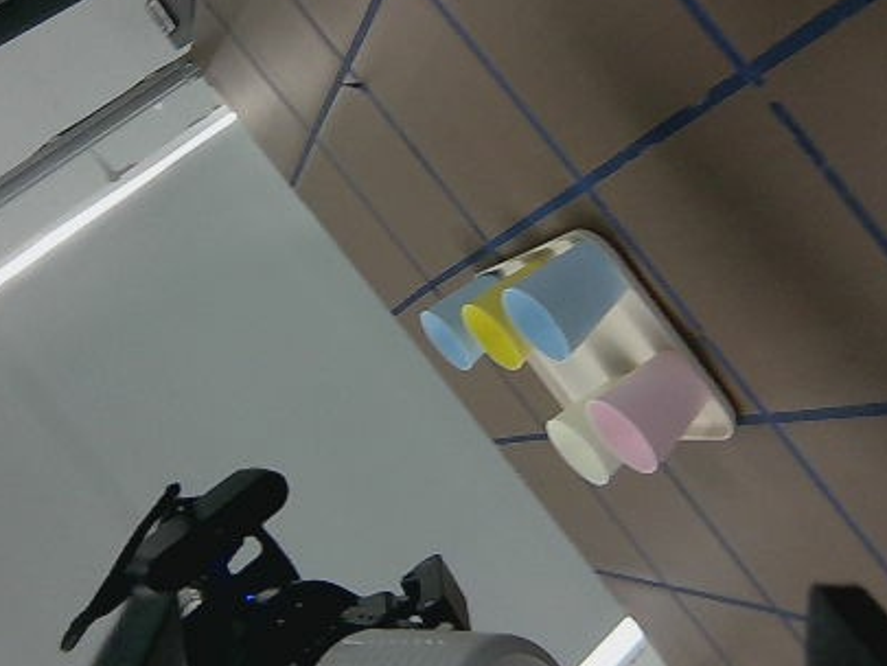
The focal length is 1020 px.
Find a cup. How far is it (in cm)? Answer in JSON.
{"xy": [638, 415], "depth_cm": 82.1}
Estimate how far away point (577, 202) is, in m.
0.847
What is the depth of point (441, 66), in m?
0.890
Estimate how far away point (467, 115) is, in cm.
90.9
